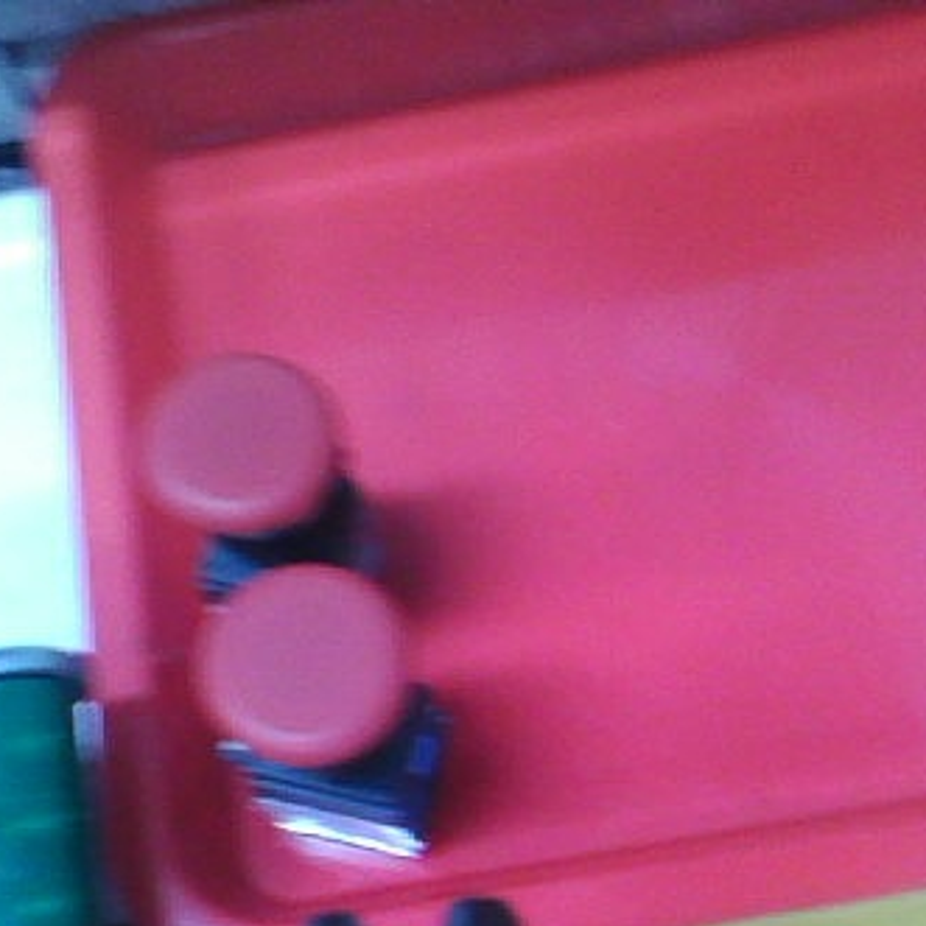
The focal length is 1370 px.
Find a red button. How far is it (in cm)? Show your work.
Position in the image: (306, 650)
Edges: (197, 665), (407, 665)
Size in the image = 407 - 197 = 210 px
Physical size ~ 3.8 cm
Depth = focal length * physical size / size in the image = 1370 * 3.8 / 210 = 24.8 cm
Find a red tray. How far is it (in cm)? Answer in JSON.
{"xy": [821, 393], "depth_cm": 34.5}
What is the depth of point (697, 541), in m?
0.333
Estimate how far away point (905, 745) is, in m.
0.308
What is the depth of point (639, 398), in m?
0.349
